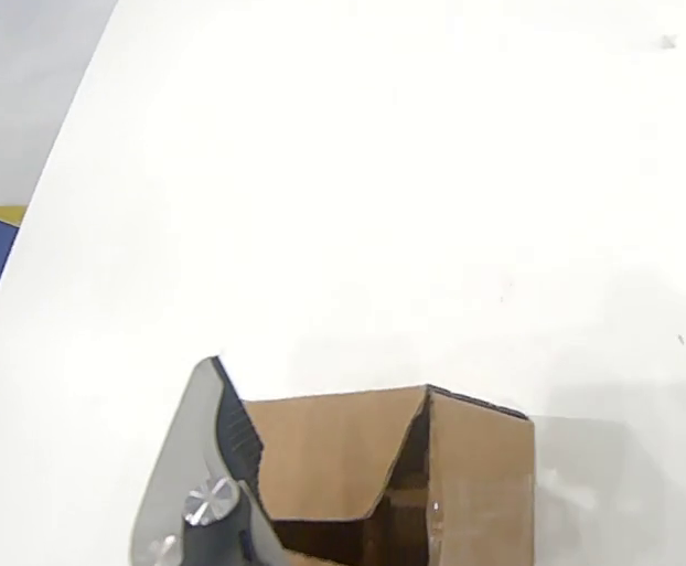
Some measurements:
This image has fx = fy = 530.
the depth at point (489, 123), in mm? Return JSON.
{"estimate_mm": 265}
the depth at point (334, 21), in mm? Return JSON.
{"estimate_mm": 372}
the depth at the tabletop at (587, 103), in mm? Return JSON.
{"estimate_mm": 235}
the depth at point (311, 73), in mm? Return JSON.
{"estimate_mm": 367}
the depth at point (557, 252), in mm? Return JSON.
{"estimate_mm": 217}
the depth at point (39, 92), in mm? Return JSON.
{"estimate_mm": 2534}
